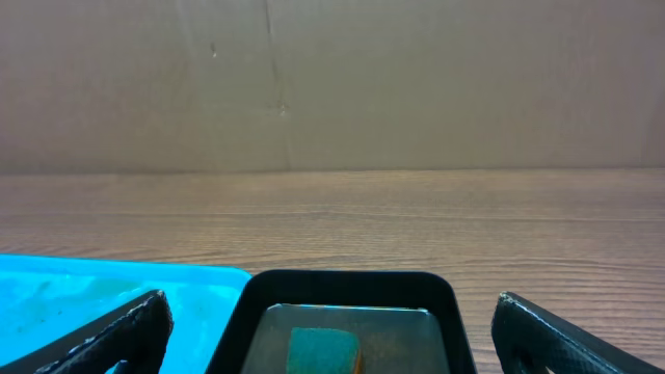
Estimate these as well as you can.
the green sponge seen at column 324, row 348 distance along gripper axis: 4 inches
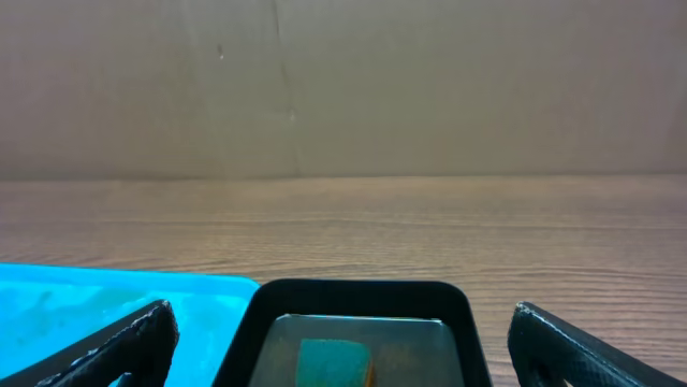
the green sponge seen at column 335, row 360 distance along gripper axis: 4 inches
